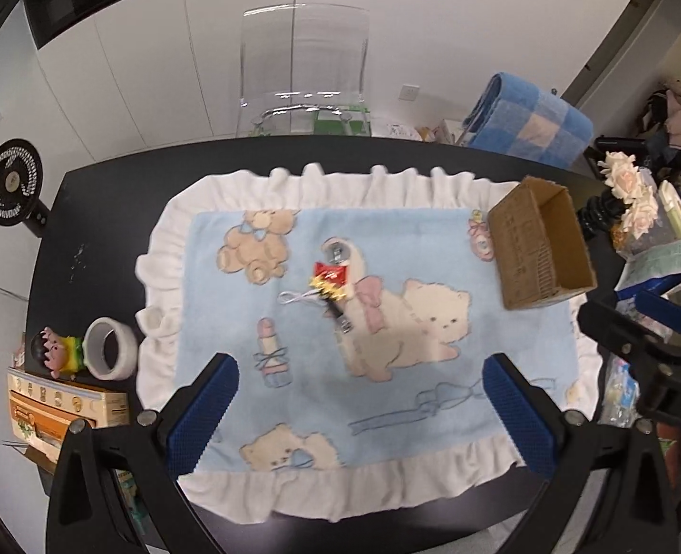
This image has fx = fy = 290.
farther from camera (the blanket located at [307, 398] vs pixel [403, 56]) = pixel [403, 56]
deeper of pixel [301, 246] and pixel [568, 116] = pixel [568, 116]
closer: pixel [330, 268] or pixel [281, 43] = pixel [330, 268]
farthest of pixel [151, 100] and pixel [377, 185] = pixel [151, 100]
estimated 3D distance, the blanket located at [307, 398] to pixel [151, 100] = 1.485 meters
